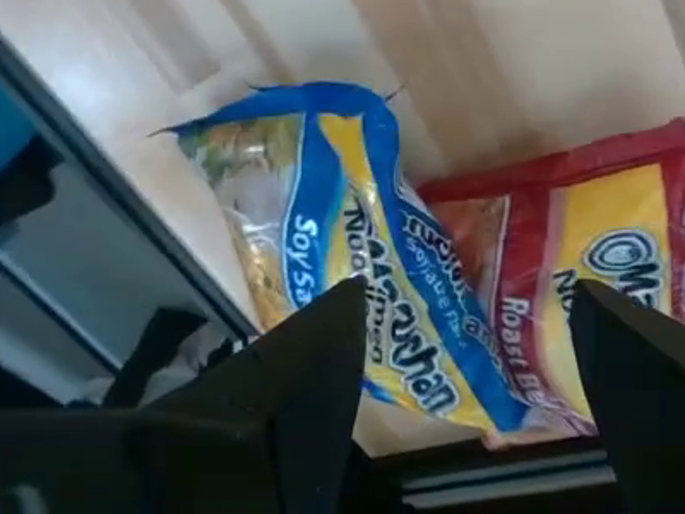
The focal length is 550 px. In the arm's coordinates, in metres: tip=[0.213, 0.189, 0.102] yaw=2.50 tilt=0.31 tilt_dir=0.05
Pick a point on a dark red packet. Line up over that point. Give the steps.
Dark red packet: at (610, 264)
Going straight down, the gripper lands at: (522, 109)
Offset right in the picture ≈ 0.033 m
Offset up in the picture ≈ -0.028 m
Picture right, in the arm's axes = (cos(yaw), sin(yaw)) = (cos(2.50), sin(2.50)) = (-0.801, 0.598)
Picture up, in the arm's axes = (-sin(yaw), cos(yaw)) = (-0.598, -0.801)
Move = offset right * picture right + offset up * picture up = 0.033 * (-0.801, 0.598) + (-0.028) * (-0.598, -0.801) = (-0.010, 0.042) m
Goal = tip + move = (0.213, 0.189) + (-0.010, 0.042) = (0.203, 0.231) m
Distance to move = sqrt((-0.010)^2 + 0.042^2) = 0.043 m
Lined up already (within 0.02 m)? 0.043 >= 0.02, so no
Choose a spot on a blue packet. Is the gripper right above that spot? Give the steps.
Blue packet: at (319, 264)
Going straight down, the gripper lands at: (522, 109)
Offset right in the picture ≈ -0.056 m
Offset up in the picture ≈ -0.035 m
Picture right, in the arm's axes = (cos(yaw), sin(yaw)) = (cos(2.50), sin(2.50)) = (-0.801, 0.598)
Picture up, in the arm's axes = (-sin(yaw), cos(yaw)) = (-0.598, -0.801)
Move = offset right * picture right + offset up * picture up = -0.056 * (-0.801, 0.598) + (-0.035) * (-0.598, -0.801) = (0.066, -0.005) m
Goal = tip + move = (0.213, 0.189) + (0.066, -0.005) = (0.279, 0.184) m
Distance to move = sqrt(0.066^2 + (-0.005)^2) = 0.066 m
Lined up (within 0.02 m)? 0.066 >= 0.02, so no
